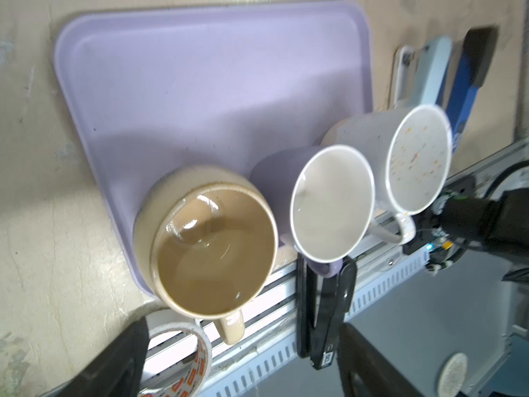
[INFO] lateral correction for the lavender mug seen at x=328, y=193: Right
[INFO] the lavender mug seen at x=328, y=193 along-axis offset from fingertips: 14 cm
